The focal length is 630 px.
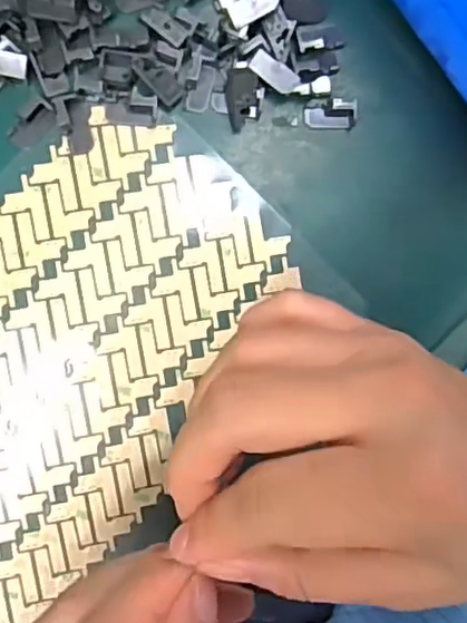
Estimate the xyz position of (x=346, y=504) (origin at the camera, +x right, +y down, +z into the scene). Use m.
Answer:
(0.026, 0.043, 0.141)

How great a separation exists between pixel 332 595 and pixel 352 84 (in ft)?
0.677

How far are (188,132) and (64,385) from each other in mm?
119

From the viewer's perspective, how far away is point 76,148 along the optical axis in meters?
0.267

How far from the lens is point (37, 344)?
271mm

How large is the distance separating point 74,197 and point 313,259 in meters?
0.104

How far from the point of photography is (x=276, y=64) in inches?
10.16

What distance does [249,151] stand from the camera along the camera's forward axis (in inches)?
10.69

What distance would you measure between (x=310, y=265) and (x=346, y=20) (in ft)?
0.353

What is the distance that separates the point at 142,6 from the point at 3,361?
157mm

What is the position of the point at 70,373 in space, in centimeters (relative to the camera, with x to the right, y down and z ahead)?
(-6.7, 2.5, 27.3)

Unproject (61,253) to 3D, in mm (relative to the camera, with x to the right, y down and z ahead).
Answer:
(-70, -25, 270)

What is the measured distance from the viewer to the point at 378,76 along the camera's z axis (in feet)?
0.891

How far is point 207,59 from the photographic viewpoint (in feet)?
0.860

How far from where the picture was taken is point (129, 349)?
27.4 centimetres

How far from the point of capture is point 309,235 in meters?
0.276

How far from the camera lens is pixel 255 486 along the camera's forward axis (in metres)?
0.151

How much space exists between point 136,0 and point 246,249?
0.111m
